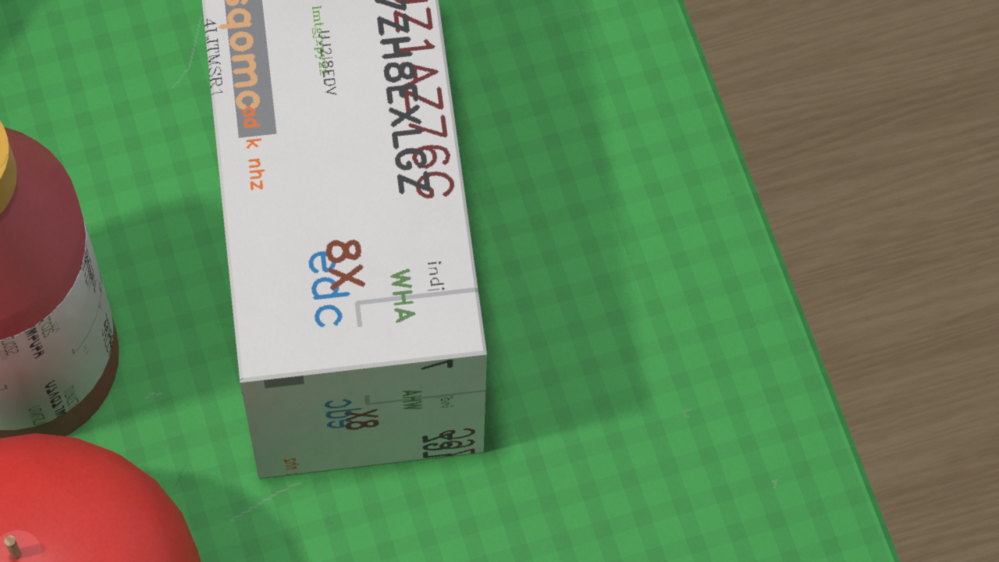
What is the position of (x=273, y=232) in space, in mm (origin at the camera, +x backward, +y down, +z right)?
(-679, -12, -55)

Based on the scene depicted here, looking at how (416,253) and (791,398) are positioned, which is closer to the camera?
(416,253)

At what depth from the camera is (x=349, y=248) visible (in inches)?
26.68

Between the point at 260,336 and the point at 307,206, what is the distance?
0.119 ft

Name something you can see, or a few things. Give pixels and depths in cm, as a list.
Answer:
- box (346, 232): 67.9 cm

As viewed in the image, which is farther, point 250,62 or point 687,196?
point 687,196

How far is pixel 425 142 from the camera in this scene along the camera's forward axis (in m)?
0.689

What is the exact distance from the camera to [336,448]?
715 millimetres

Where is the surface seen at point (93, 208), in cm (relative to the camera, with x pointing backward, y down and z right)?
(-75.9, -2.0, -11.1)

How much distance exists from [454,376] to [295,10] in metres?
0.103

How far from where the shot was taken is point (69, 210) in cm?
65.9

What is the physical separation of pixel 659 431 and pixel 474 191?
0.085m

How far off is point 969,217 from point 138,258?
1.055m

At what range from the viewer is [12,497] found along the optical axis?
2.131ft

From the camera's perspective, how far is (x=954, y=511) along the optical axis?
1656 millimetres

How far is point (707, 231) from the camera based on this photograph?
759 millimetres

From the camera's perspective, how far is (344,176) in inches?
26.98
